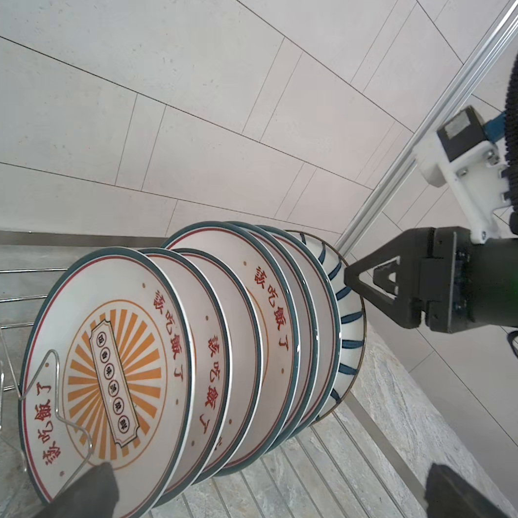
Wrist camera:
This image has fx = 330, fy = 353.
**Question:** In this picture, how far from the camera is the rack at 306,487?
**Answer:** Maybe 37.3 centimetres.

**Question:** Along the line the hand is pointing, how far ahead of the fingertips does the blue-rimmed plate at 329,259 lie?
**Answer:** It's 23.7 centimetres.

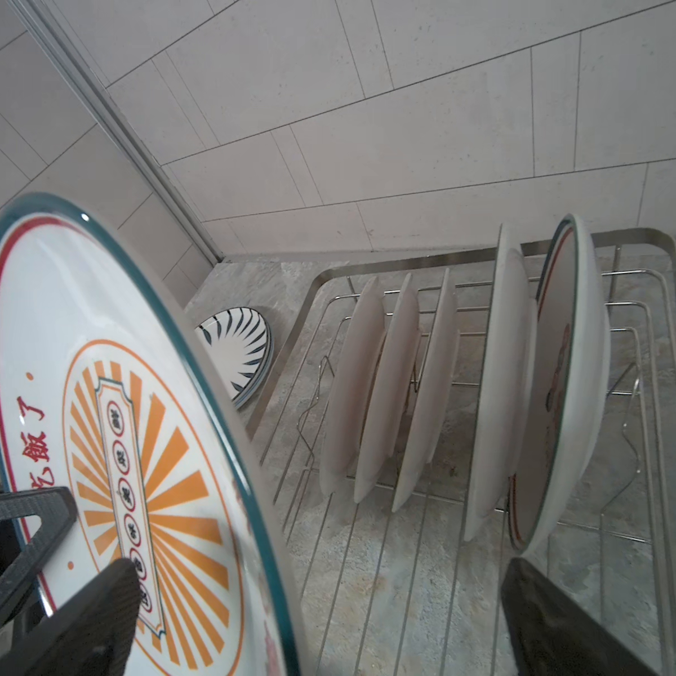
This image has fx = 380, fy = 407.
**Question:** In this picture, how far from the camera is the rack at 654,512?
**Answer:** Maybe 27.6 centimetres.

